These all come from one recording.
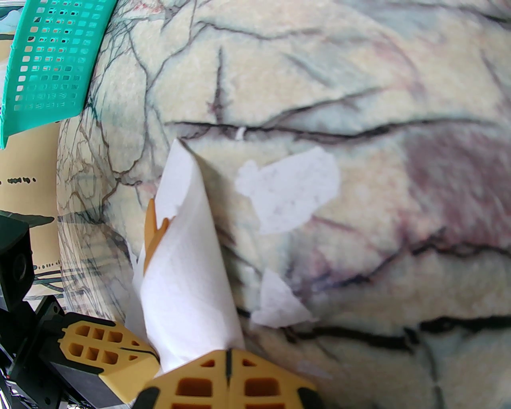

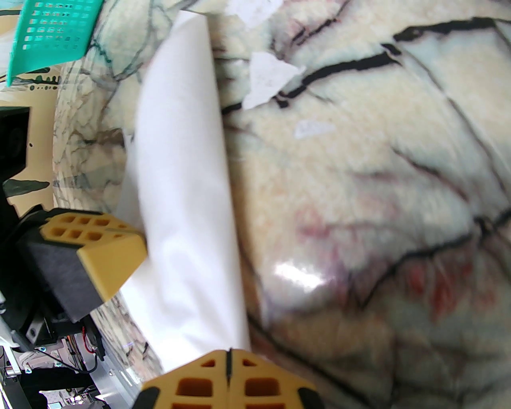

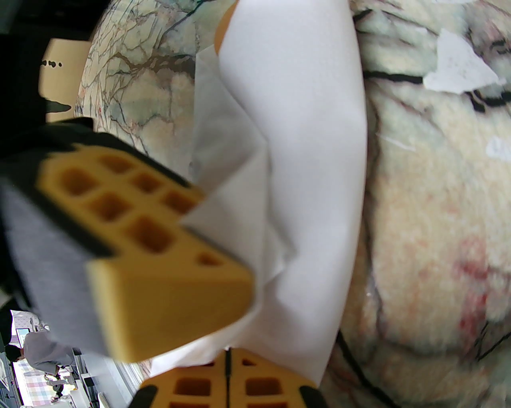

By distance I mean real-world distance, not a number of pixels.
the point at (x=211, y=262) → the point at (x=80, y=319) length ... 3.5 cm
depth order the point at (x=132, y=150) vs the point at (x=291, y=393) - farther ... the point at (x=132, y=150)
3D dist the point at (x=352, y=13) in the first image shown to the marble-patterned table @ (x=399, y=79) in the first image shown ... 2.4 cm
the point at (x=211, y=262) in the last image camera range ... 6.2 cm
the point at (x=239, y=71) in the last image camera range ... 7.4 cm
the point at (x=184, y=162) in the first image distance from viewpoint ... 10.7 cm
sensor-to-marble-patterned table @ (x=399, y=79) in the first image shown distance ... 4.7 cm
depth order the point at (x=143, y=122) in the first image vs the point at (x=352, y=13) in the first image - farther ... the point at (x=143, y=122) in the first image
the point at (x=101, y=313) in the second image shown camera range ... 28.9 cm
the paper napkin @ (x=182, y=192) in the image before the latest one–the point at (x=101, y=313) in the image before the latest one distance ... 28.1 cm
